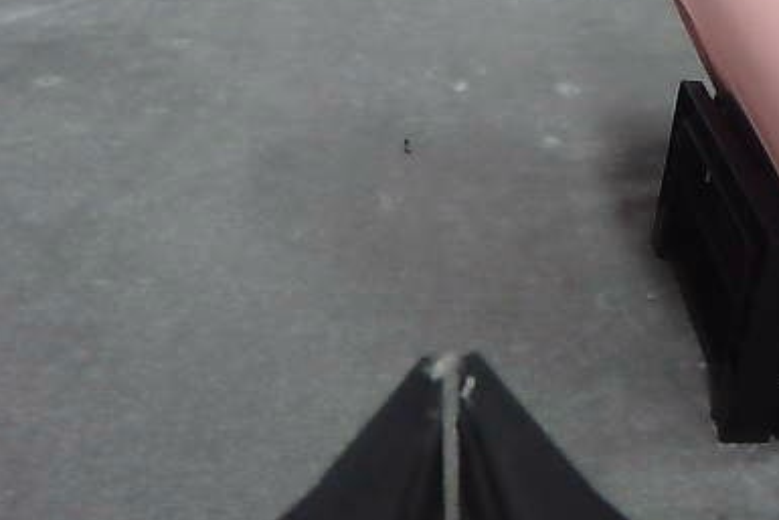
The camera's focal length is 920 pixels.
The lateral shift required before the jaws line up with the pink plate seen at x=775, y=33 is 0.080 metres right.
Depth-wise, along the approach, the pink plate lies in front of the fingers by 0.122 metres.
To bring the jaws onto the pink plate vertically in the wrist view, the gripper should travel 0.021 metres up.
